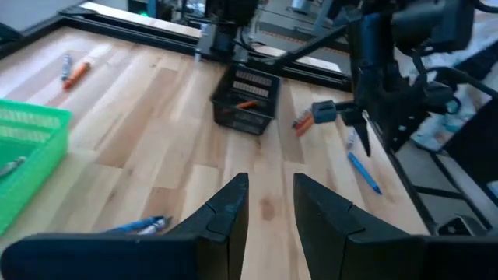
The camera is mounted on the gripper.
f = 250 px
Can you tell me if the green basket at x=33, y=124 is right or left of the black basket at x=246, y=85 in this shot?
Answer:
left
Is the black basket at x=246, y=85 closer to the camera than the green basket at x=33, y=124? Answer closer if so, farther if not.
Answer:
farther
